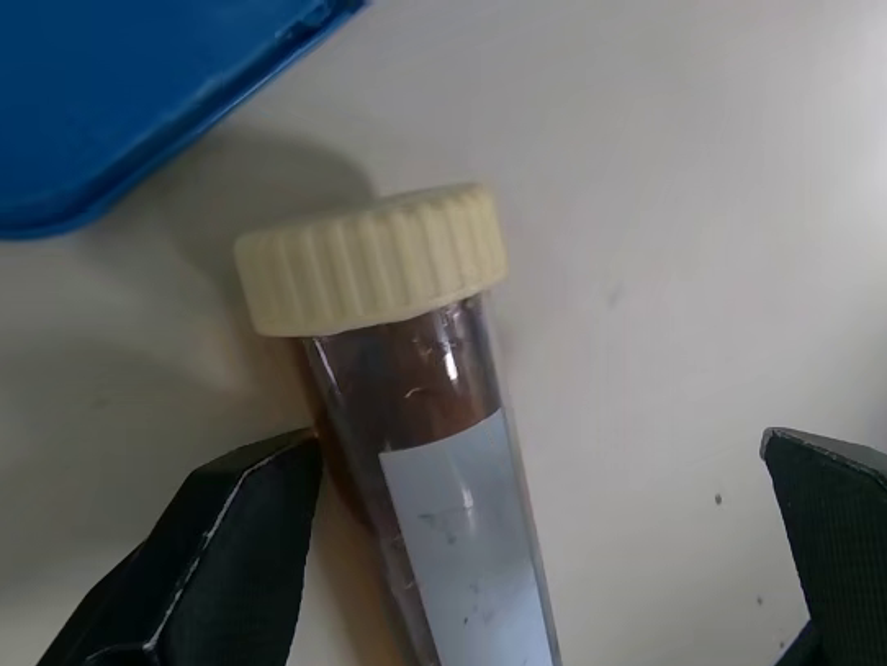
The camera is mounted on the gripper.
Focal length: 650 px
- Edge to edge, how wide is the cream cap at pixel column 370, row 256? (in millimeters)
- 15 mm
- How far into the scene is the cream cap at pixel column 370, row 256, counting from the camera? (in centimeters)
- 7.9 cm
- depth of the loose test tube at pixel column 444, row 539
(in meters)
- 0.093 m
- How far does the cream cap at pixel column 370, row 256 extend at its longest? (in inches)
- 1.4 in
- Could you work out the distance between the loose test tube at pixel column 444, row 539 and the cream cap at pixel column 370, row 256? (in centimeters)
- 4.1 cm
